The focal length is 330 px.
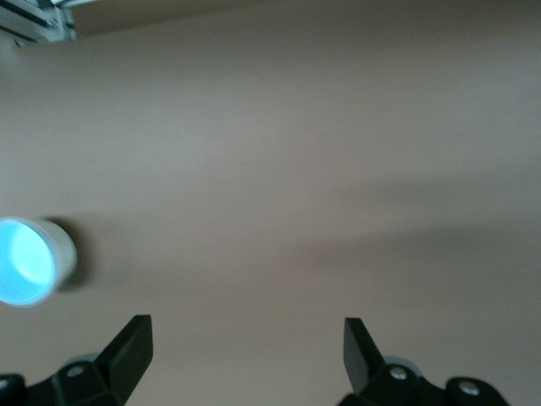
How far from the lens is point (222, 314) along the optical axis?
1.597ft

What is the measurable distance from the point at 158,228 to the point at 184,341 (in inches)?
7.06

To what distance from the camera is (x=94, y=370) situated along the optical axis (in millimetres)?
106

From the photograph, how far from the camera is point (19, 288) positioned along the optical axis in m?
0.481

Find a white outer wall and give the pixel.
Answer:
[65, 251]

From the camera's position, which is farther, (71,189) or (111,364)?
(71,189)

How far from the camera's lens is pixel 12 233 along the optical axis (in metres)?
0.474

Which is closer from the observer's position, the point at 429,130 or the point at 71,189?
the point at 429,130

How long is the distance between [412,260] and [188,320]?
339mm

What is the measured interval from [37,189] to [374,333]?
54.5cm

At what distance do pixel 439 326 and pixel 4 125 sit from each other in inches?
27.41

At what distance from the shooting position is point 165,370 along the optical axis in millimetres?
513

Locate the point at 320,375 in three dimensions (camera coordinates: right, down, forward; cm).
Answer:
(7.1, 25.3, 48.2)

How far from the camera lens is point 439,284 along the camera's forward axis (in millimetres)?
443

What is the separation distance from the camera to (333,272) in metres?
0.457

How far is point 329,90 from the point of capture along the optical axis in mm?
423

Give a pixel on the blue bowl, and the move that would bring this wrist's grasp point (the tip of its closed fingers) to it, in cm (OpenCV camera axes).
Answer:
(24, 260), offset (-36.5, 2.6, 32.8)

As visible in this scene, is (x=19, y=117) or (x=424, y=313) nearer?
(x=424, y=313)

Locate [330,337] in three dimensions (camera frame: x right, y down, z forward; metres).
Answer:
(0.083, 0.192, 0.472)
